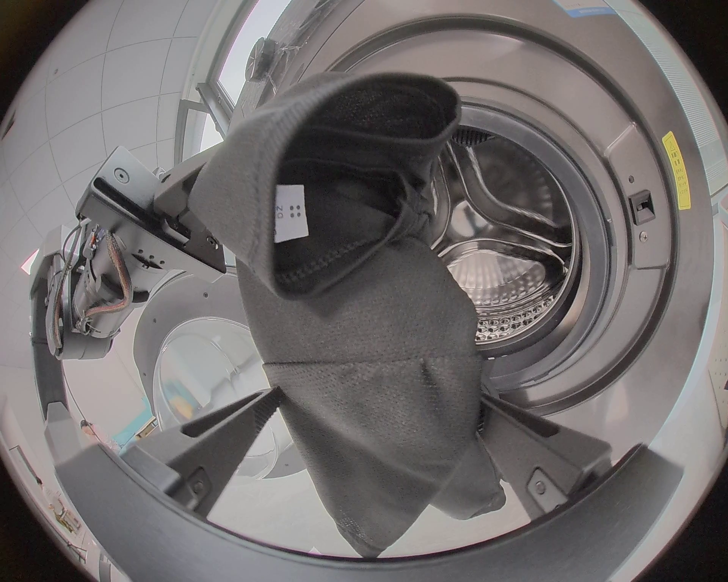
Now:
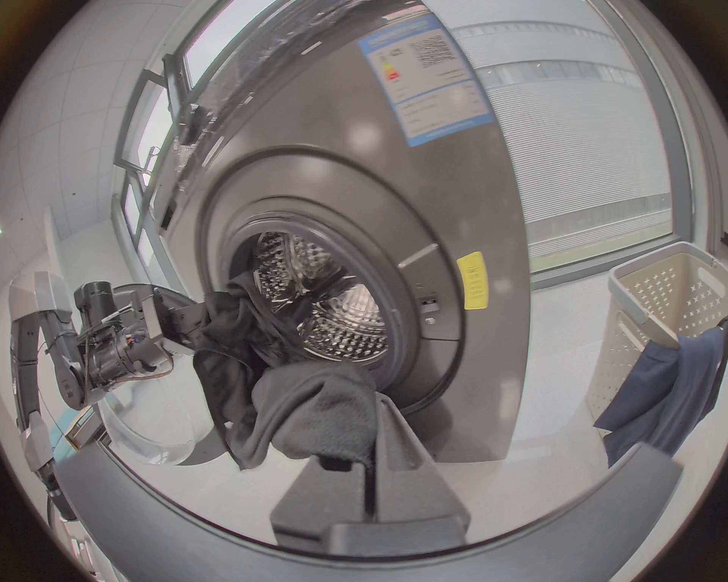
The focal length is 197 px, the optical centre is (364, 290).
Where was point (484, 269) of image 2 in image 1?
moved
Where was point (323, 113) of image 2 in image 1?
out of view
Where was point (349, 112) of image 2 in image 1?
out of view
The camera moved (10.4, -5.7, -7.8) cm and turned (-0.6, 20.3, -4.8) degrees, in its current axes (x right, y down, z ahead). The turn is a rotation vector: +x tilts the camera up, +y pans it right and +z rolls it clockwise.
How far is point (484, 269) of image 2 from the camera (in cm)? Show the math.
Same point in image 1: it moved, so can't triangulate
Estimated depth ≈ 15.2 cm
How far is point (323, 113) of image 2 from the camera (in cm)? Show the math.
Same point in image 1: out of view, so can't triangulate
Estimated depth ≈ 13.0 cm
